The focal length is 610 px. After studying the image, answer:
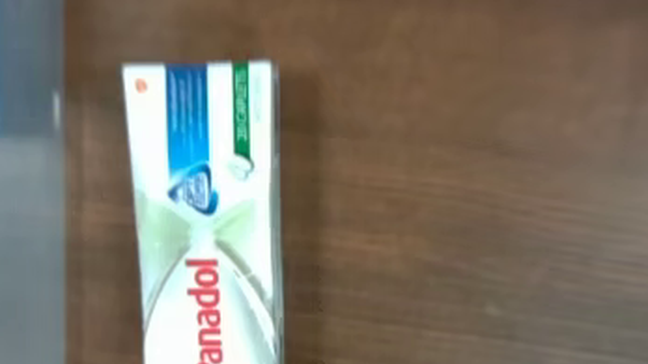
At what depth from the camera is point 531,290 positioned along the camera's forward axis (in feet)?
0.791

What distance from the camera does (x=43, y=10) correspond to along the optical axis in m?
0.229

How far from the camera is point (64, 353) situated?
0.248 meters

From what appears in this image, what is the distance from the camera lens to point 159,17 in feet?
0.753

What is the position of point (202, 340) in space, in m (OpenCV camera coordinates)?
(-0.044, 0.058, 0.216)

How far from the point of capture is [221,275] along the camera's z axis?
0.213 m

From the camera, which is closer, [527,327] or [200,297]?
[200,297]

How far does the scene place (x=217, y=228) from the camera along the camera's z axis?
21.1 cm

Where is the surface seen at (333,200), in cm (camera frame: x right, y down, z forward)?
(0.4, 0.8, 23.8)

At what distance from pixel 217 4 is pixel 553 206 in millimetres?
149

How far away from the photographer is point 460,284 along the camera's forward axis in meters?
0.241

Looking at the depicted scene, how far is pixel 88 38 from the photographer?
231mm

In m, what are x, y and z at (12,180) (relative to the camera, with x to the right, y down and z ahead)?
(-0.125, -0.001, 0.238)

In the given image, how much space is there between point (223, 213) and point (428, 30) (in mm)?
101

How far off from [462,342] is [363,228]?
0.063 m

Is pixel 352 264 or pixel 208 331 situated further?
pixel 352 264

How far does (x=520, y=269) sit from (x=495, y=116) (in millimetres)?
61

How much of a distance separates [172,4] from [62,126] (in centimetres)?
6.4

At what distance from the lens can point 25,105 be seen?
23.3 centimetres

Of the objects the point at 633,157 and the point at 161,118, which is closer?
the point at 161,118

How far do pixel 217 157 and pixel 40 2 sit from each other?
3.70 inches
